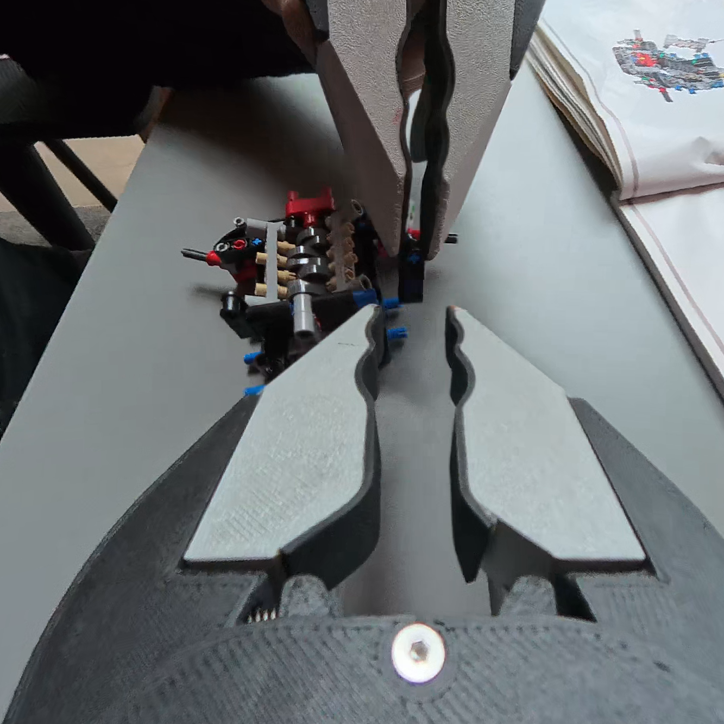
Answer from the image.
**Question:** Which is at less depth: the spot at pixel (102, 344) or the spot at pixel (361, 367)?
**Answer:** the spot at pixel (361, 367)

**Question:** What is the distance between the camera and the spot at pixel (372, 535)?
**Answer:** approximately 3.0 inches

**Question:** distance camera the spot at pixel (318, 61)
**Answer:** approximately 5.3 inches

